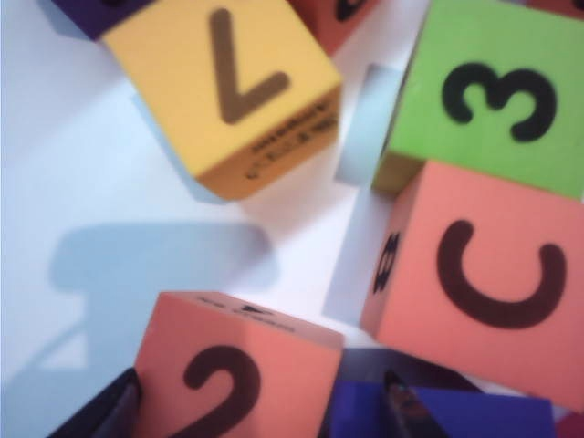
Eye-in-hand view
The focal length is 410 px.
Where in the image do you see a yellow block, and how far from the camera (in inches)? 227,90, 4.5 inches
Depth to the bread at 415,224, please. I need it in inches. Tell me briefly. I can't spot any bread.
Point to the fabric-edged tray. This image doesn't seem to have a fabric-edged tray in it.
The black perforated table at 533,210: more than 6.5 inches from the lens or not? I don't see the black perforated table anywhere in the frame.
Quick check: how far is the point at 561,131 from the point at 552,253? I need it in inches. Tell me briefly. Somewhere around 1.3 inches.
